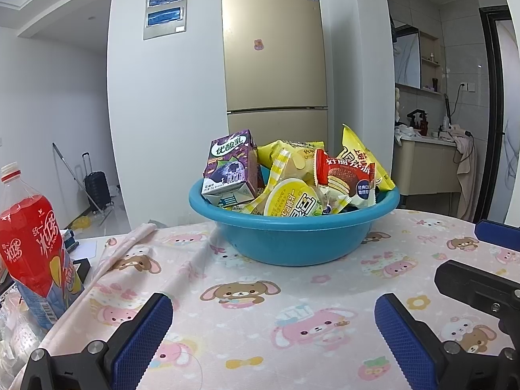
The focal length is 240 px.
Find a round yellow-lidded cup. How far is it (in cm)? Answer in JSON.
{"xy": [293, 203], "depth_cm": 27.8}
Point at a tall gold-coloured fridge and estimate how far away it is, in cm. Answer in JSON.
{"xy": [274, 55], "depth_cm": 101.9}
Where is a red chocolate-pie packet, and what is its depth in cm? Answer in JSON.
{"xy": [344, 180], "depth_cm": 31.8}
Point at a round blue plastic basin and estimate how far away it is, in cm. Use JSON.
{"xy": [295, 238], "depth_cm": 29.0}
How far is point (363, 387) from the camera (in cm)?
16.8
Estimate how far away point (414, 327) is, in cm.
7.5
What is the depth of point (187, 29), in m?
1.25
